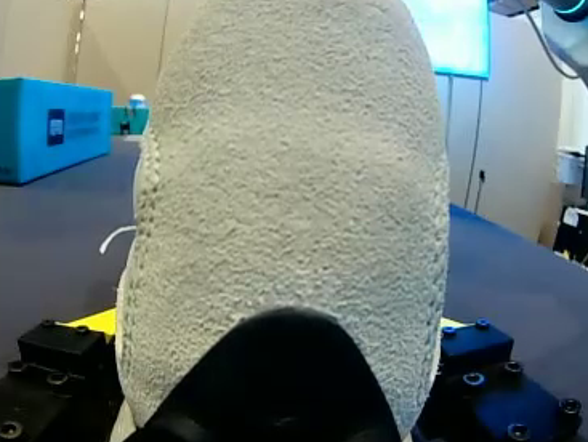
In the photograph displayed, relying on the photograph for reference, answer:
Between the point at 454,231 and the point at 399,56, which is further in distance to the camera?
the point at 454,231

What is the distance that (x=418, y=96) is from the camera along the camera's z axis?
0.064 metres

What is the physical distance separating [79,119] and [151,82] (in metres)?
2.007

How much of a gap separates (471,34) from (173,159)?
5.811 feet

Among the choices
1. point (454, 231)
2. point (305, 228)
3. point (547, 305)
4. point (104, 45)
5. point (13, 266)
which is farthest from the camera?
point (104, 45)

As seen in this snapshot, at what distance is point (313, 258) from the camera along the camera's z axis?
5.8cm

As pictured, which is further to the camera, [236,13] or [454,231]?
[454,231]

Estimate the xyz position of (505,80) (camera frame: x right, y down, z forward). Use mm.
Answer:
(1653, -1002, 2068)

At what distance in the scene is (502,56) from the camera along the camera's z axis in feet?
6.621

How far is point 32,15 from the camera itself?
159.0 cm

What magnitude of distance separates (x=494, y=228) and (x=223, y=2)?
446mm

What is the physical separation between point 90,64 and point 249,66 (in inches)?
114.99

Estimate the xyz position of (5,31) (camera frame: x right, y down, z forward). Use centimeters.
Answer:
(-198.4, -124.0, 140.7)

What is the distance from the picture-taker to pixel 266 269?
0.057 meters

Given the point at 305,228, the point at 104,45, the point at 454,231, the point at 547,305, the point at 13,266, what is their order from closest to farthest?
1. the point at 305,228
2. the point at 13,266
3. the point at 547,305
4. the point at 454,231
5. the point at 104,45

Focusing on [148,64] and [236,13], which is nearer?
[236,13]

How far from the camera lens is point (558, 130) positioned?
211.4 cm

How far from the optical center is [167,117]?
2.36 inches

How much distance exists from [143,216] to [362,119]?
4.6 centimetres

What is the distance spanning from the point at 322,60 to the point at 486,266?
0.931 ft

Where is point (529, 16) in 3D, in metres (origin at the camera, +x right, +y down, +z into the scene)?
(0.425, -0.333, 0.403)

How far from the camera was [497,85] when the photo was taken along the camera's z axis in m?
2.085

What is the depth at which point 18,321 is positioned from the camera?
0.122 meters
